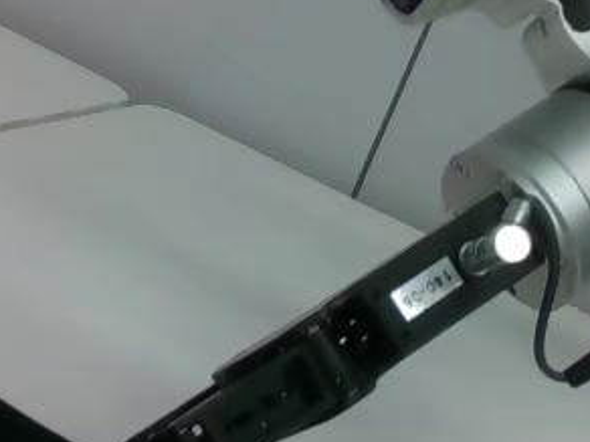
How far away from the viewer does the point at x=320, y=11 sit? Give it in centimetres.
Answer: 82.2 centimetres
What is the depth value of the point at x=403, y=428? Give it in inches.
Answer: 21.2 inches
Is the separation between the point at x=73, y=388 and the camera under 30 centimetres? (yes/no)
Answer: no
